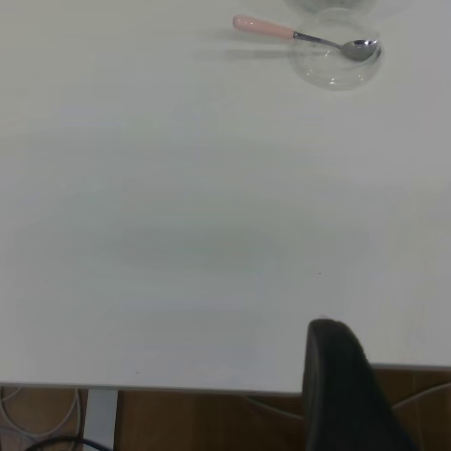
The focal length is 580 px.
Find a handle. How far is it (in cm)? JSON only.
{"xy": [247, 24], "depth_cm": 59.9}
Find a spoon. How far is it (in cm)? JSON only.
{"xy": [360, 49], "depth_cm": 58.4}
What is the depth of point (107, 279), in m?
0.489
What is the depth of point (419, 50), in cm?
58.7
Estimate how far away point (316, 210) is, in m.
0.515
